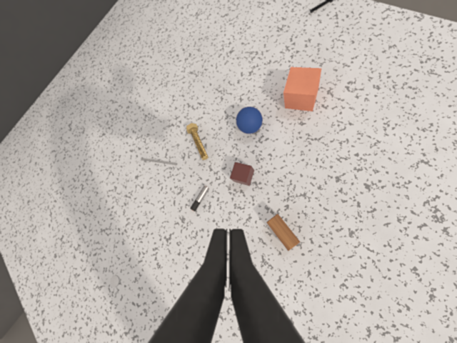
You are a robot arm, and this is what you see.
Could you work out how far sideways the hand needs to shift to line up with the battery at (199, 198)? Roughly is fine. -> Around 5 cm left.
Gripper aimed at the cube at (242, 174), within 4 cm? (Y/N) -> Y
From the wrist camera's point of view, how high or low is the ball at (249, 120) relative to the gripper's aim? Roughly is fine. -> Just 8 cm up.
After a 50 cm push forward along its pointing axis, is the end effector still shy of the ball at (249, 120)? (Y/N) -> N
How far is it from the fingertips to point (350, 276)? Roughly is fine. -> The fingertips are 23 cm from point (350, 276).
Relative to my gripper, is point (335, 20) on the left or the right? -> It's right for point (335, 20).
